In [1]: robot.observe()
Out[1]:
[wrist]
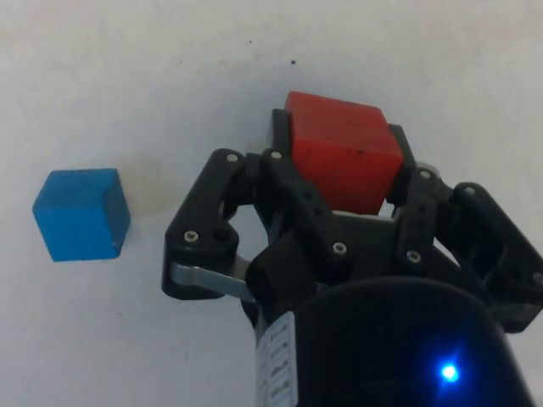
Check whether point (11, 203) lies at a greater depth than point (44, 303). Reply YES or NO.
NO.
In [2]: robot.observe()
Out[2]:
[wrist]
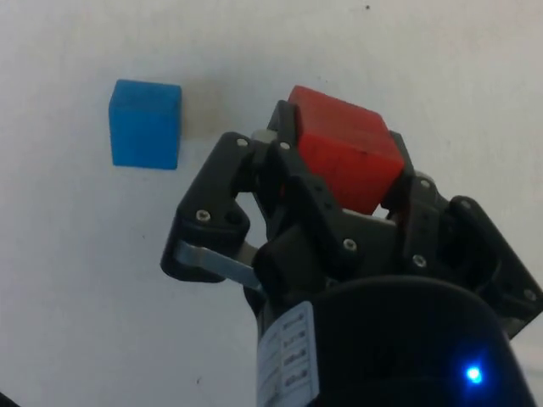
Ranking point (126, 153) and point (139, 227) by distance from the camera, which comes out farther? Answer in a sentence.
Point (139, 227) is the farther one.
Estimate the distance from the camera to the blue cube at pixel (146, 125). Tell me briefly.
Around 0.379 metres.
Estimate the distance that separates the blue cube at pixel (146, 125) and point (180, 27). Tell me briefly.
About 0.079 metres, straight-line.
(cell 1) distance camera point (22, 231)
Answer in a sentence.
I'd say 0.430 metres.
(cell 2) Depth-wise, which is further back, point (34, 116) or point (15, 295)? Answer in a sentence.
Point (15, 295) is the more distant one.
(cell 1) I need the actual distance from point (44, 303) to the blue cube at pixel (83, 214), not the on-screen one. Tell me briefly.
approx 0.171 metres
